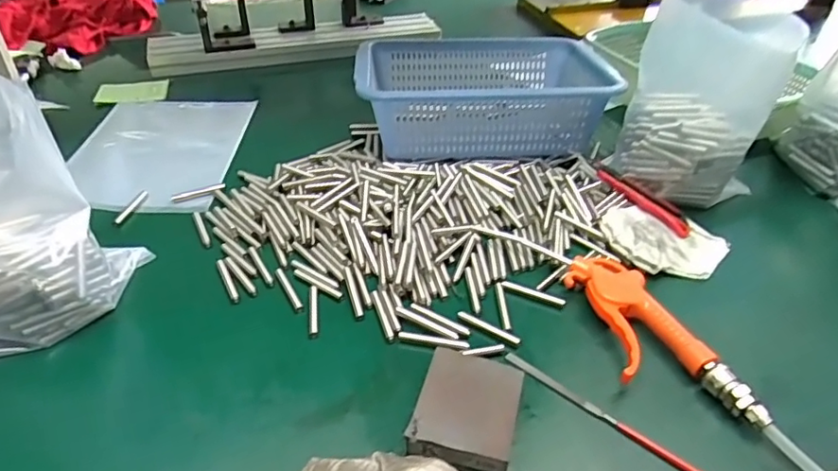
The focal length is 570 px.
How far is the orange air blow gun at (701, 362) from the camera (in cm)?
45.7
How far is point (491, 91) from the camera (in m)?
0.68
